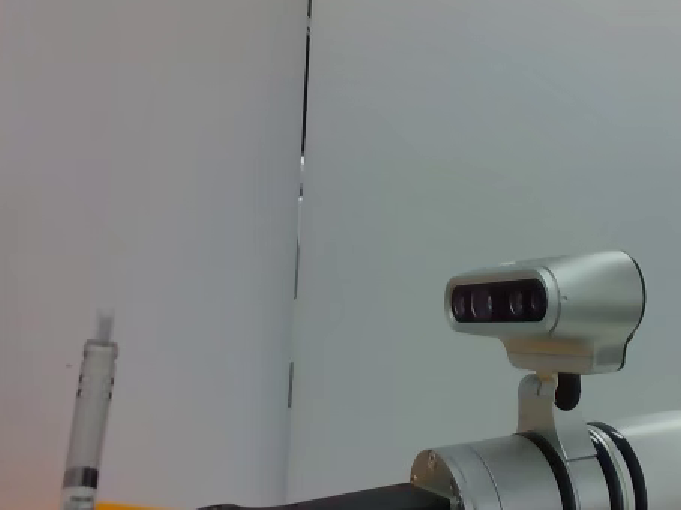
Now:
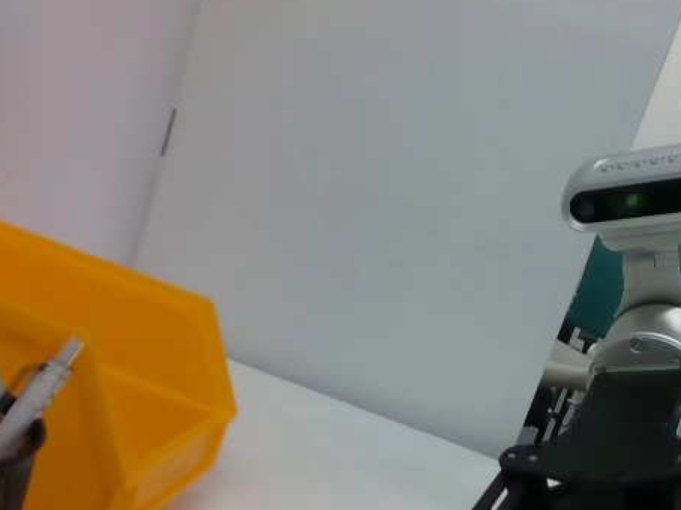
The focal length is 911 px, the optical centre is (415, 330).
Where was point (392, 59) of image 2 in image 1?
[475, 261]
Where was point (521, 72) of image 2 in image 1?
[601, 238]
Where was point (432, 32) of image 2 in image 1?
[506, 226]
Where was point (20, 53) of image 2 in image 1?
[140, 353]
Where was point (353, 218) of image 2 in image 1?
[478, 418]
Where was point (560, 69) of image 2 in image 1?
[638, 224]
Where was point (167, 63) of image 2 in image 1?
[275, 325]
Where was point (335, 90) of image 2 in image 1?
[431, 304]
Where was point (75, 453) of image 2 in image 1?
out of view
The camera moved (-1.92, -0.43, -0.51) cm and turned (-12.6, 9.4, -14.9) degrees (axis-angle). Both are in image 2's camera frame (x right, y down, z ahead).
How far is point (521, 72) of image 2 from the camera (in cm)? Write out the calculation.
Match in image 1: (601, 238)
Lens distortion: small
Without the rotation = (601, 238) rotated by (12.6, -9.4, 14.9) degrees = (499, 68)
Disparity in x = 499 - 521 = -22 px
Pixels from centre = 499 - 415 = 84 px
Depth = (focal length · move right - pixels from centre · move ahead) / disparity = (911 · (-1.92) - 84 · (-0.51)) / (-22) = (-1749.12 - (-42.84)) / (-22) = -1706.28 / (-22) = 77.6 cm
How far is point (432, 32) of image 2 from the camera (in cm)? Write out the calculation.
Match in image 1: (506, 226)
Lens distortion: small
Without the rotation = (506, 226) rotated by (12.6, -9.4, 14.9) degrees = (410, 26)
Disparity in x = 410 - 432 = -22 px
Pixels from centre = 410 - 415 = -5 px
Depth = (focal length · move right - pixels from centre · move ahead) / disparity = (911 · (-1.92) - (-5) · (-0.51)) / (-22) = (-1749.12 - 2.55) / (-22) = -1751.67 / (-22) = 79.6 cm
